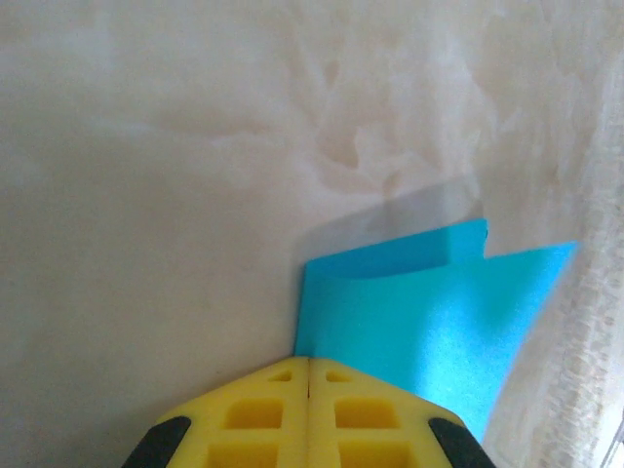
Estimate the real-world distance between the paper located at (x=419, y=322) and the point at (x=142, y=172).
About 3.7 inches.
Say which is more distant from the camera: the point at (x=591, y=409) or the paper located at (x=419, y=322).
The point at (x=591, y=409).
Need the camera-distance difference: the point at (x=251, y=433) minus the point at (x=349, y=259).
About -1.5 inches.
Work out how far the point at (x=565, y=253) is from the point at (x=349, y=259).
About 7.7 inches.
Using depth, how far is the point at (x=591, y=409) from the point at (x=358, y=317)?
About 15.3 inches.
